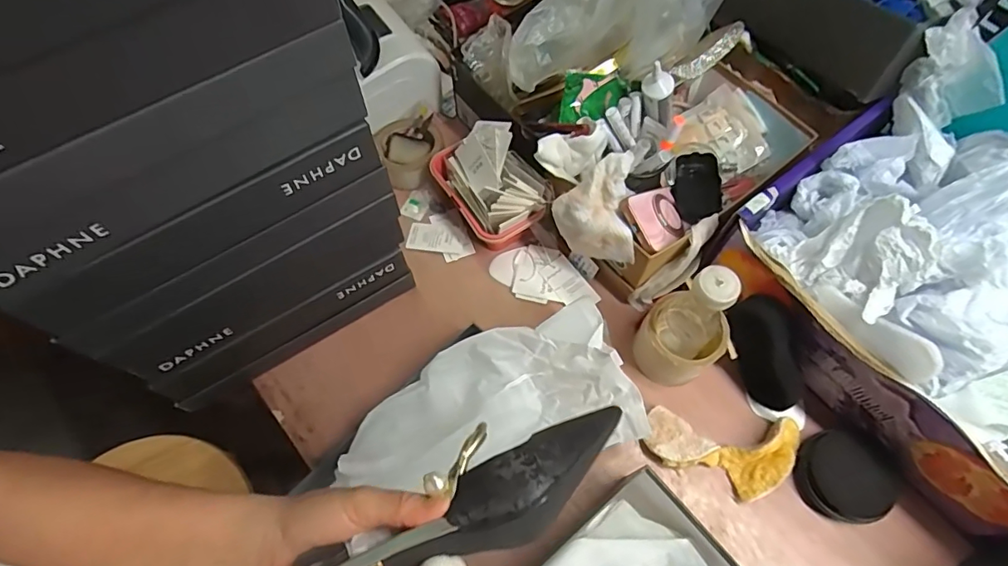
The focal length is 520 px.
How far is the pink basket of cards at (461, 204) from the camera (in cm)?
69.3
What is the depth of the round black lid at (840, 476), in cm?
57.0
